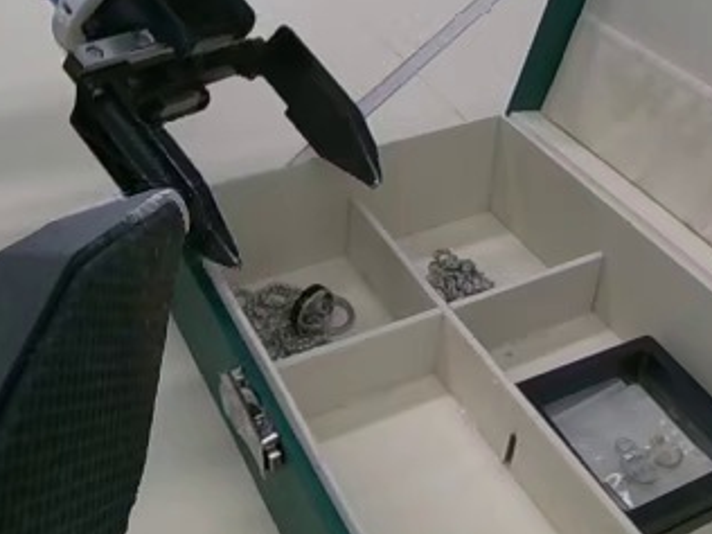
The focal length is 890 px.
Input: Of point (x=113, y=30) and point (x=61, y=257), which has the smaller depth?
[a] point (x=113, y=30)
[b] point (x=61, y=257)
Output: b
Input: Give the depth of point (x=152, y=352) relative to the camera.
[a] 9.3 cm
[b] 5.2 cm
Output: a
Input: Let me know the depth of point (x=559, y=267).
[a] 35.1 cm
[b] 63.9 cm
[c] 116.5 cm
Output: a
Input: Point (x=559, y=267) from point (x=145, y=285), distance?
[a] 28.0 cm
[b] 41.7 cm
Output: a
Input: Give me the depth of point (x=145, y=285).
[a] 34.9 cm
[b] 9.0 cm
[c] 17.7 cm
Output: b
Input: Please report the distance between the lens and point (x=149, y=89).
[a] 15.6 cm
[b] 30.4 cm
Output: b
